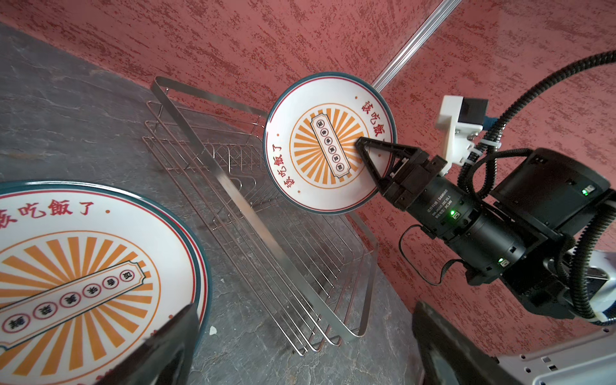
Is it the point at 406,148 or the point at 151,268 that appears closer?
the point at 151,268

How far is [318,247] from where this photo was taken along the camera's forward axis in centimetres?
52.1

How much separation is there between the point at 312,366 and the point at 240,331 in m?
0.121

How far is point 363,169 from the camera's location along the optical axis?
0.297 meters

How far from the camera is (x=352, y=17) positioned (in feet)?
1.986

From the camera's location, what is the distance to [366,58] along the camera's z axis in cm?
74.3

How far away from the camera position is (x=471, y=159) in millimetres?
244

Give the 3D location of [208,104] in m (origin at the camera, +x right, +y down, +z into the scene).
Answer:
(-0.260, -0.217, 0.579)

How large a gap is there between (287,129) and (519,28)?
0.831 metres

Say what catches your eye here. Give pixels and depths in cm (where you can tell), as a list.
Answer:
- orange sunburst plate (317, 143): 30.6 cm
- wire dish rack (266, 233)

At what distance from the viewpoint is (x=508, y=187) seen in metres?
0.215

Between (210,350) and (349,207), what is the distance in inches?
8.66

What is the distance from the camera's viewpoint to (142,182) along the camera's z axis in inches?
11.95

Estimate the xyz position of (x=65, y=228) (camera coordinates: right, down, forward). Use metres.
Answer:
(-0.212, 0.031, 0.191)

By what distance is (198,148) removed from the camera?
259 mm

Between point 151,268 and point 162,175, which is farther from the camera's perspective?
point 162,175

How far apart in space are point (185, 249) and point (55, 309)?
10.2 centimetres

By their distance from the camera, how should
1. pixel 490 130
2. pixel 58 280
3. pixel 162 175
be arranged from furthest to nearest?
1. pixel 162 175
2. pixel 490 130
3. pixel 58 280
